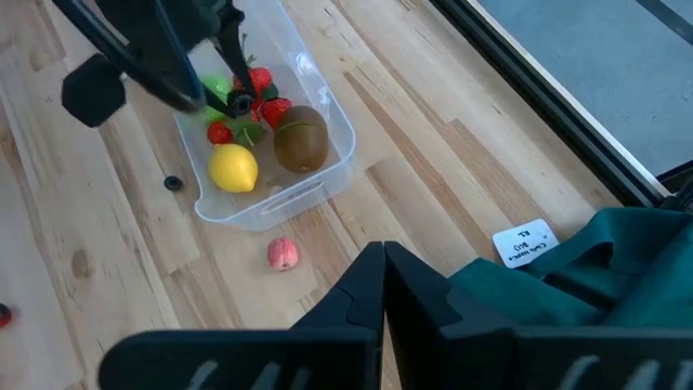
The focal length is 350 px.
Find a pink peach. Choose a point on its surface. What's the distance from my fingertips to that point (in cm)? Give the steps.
Where the fingertips would meet: at (382, 257), depth ≈ 10.9 cm
Pink peach: at (283, 255), depth ≈ 33.2 cm
Forward = object depth - fingertip depth = 33.2 - 10.9 = 22.3 cm
Right of the fingertips ≈ -7.2 cm
Down from the fingertips ≈ 3.6 cm
Straight-line distance = √(forward² + right² + down²) = √(22.3² + (-7.2)² + 3.6²) = 23.7 cm
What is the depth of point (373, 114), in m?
0.395
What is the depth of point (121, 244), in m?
0.360
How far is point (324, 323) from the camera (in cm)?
5.9
